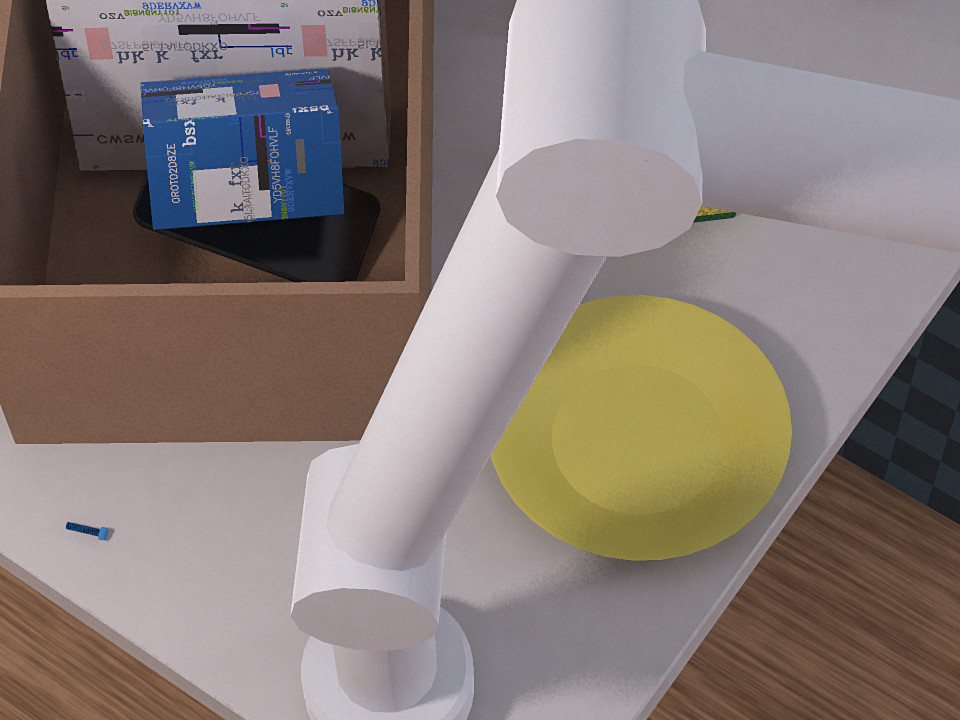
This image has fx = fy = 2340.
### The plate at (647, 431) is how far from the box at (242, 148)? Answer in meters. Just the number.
0.31

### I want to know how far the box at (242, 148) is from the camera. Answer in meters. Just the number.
1.43

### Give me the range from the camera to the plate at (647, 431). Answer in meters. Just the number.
1.46

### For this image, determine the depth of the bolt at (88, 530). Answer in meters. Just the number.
1.43

